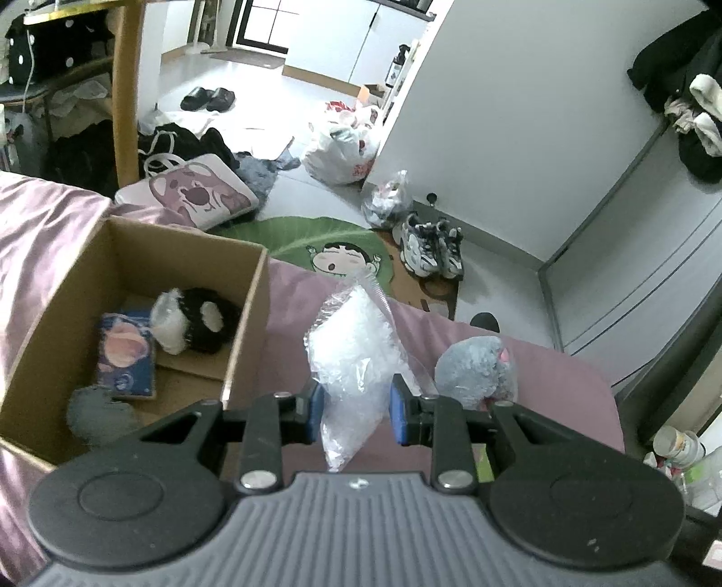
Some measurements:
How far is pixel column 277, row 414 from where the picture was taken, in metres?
approx. 0.089 metres
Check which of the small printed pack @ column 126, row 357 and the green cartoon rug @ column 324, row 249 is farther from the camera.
the green cartoon rug
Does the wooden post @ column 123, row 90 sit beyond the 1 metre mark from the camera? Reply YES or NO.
NO
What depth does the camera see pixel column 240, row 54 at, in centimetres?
approx. 198.8 centimetres
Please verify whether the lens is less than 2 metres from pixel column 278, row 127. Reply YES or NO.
YES
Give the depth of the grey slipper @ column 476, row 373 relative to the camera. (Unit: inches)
approx. 10.8 inches
